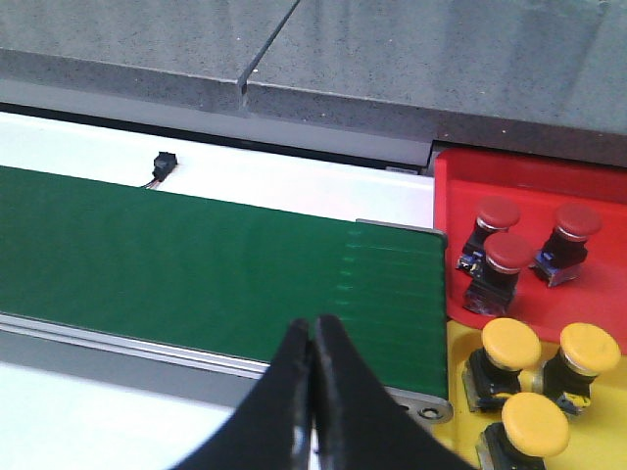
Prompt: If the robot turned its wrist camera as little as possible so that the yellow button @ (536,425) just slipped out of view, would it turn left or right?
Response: Left.

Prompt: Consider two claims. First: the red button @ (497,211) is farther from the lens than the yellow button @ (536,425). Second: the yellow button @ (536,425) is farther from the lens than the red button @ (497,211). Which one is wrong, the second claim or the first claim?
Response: The second claim.

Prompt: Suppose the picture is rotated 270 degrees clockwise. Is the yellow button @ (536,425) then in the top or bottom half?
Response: Top.

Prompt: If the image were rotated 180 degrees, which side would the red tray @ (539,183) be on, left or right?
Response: Left.

